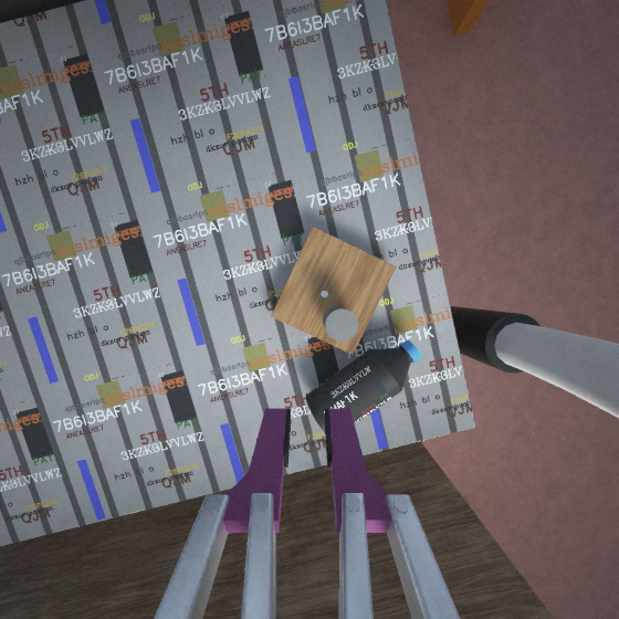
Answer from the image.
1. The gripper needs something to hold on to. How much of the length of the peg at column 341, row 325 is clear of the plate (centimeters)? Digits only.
5
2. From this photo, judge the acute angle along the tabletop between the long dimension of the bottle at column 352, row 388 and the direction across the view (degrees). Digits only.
36
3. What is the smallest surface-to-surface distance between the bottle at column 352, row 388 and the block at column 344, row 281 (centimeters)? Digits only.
1
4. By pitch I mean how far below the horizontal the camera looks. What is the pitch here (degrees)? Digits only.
86
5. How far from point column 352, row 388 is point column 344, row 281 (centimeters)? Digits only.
14
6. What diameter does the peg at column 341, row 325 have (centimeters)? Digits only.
4
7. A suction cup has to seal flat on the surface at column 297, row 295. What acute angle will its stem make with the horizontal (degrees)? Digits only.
90
